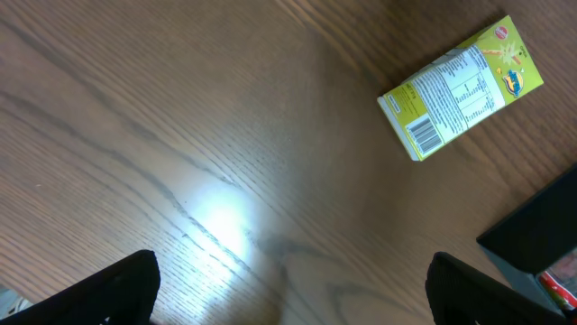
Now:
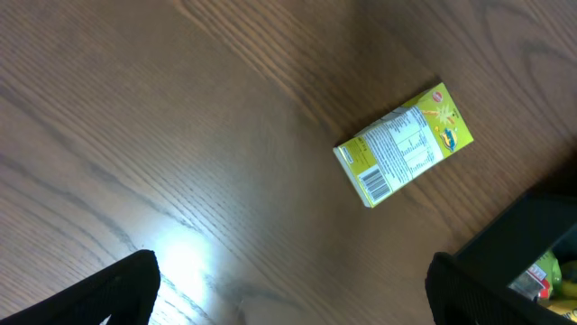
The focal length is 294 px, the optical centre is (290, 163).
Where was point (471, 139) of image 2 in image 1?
[540, 82]
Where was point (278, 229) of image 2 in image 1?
[318, 185]
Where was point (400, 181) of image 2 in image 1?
[453, 132]
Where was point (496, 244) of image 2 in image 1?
[564, 200]
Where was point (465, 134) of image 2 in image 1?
[534, 76]
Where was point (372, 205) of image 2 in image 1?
[421, 158]
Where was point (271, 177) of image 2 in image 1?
[311, 131]
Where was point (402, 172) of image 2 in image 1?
[456, 122]
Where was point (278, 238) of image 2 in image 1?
[319, 194]
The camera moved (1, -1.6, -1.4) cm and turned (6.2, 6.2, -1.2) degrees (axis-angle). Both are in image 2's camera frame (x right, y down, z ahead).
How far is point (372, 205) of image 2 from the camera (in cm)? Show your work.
In image 1: (421, 158)
Lens distortion: small
Corrected for the turn = (421, 158) rotated by (-6.2, -6.2, 1.2) degrees = (385, 192)
Shift in x = 385 - 372 = 13 px
Pixels from centre = 385 - 290 = 95 px
Depth = (focal length * move right - pixels from centre * move ahead) / shift = (294 * 1 - 95 * (-1.4)) / 13 = (294 - (-133)) / 13 = 427 / 13 = 32.8 cm
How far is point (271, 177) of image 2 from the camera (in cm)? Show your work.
In image 1: (311, 131)
Lens distortion: small
Corrected for the turn = (311, 131) rotated by (-6.2, -6.2, 1.2) degrees = (279, 163)
Shift in y = 163 - 177 = -14 px
Pixels from centre = 163 - 163 = 0 px
Depth = (focal length * move down - pixels from centre * move ahead) / shift = (294 * (-1.6) - 0 * (-1.4)) / (-14) = (-470.4 - 0) / (-14) = -470.4 / (-14) = 33.6 cm
